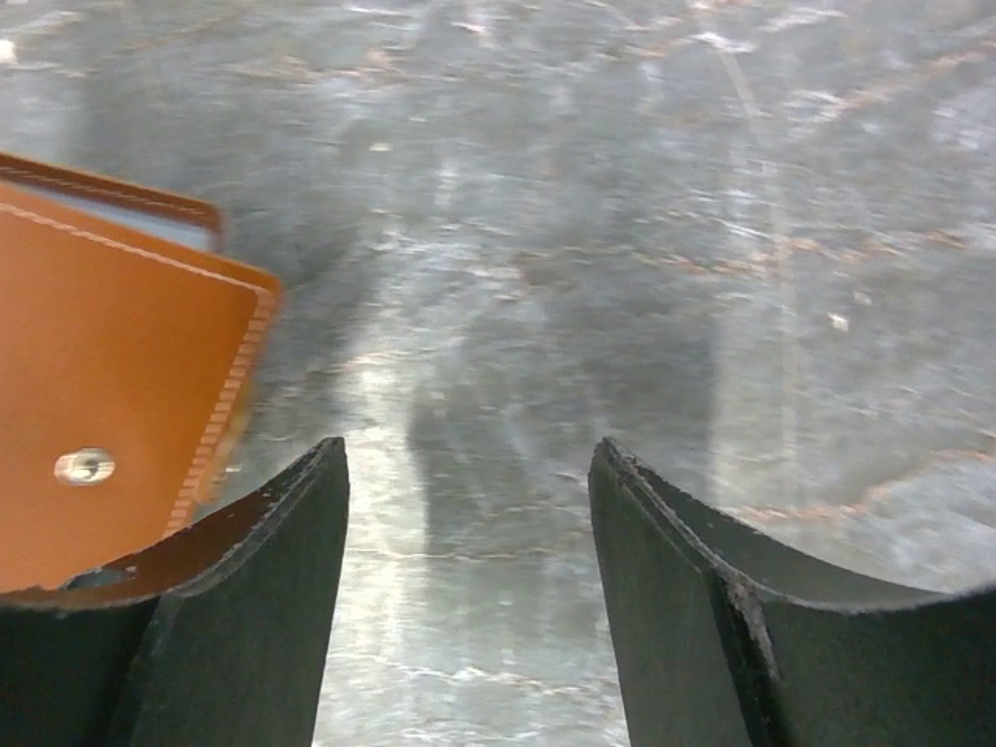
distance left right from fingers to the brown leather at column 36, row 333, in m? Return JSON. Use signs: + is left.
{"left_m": 0.081}

